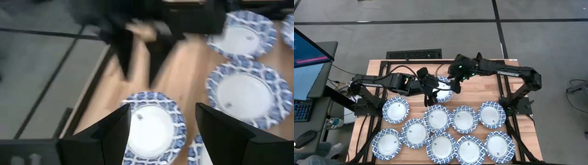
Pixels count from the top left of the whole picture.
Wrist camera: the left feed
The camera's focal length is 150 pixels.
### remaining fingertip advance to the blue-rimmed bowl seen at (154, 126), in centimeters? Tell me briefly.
Estimated 22.8cm.

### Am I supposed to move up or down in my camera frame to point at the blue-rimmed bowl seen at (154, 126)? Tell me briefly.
Move the hand down.

